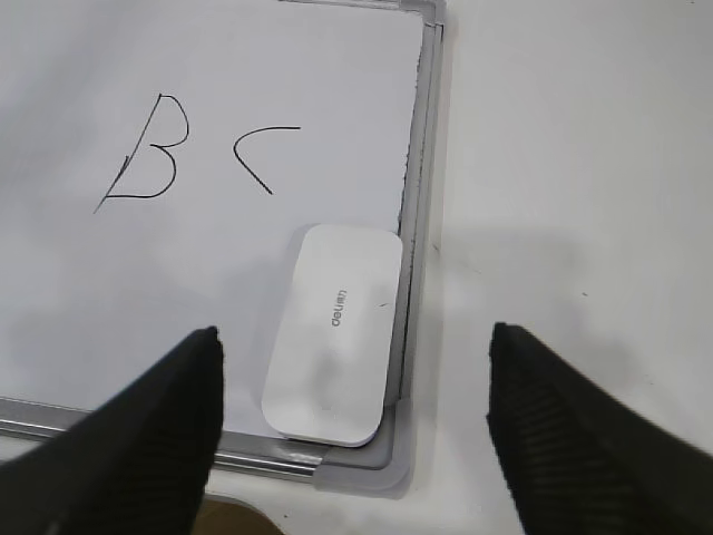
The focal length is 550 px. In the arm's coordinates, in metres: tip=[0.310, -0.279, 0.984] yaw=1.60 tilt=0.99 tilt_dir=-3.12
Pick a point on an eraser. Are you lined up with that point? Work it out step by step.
Eraser: at (334, 334)
Spot straight below the gripper: (340, 498)
Error right in the image ≈ -0.005 m
Error up in the image ≈ 0.075 m
Image right, in the arm's axes = (cos(yaw), sin(yaw)) = (cos(1.60), sin(1.60)) = (-0.029, 1.000)
Image up, in the arm's axes = (-sin(yaw), cos(yaw)) = (-1.000, -0.029)
Move = error right × image right + error up × image up = -0.005 × (-0.029, 1.000) + 0.075 × (-1.000, -0.029) = (-0.075, -0.007) m
Target = tip + move = (0.310, -0.279) + (-0.075, -0.007) = (0.235, -0.286) m
Length of the move = √((-0.075)² + (-0.007)²) = 0.075 m
Lined up (within 0.02 m)? 0.075 ≥ 0.02, so no
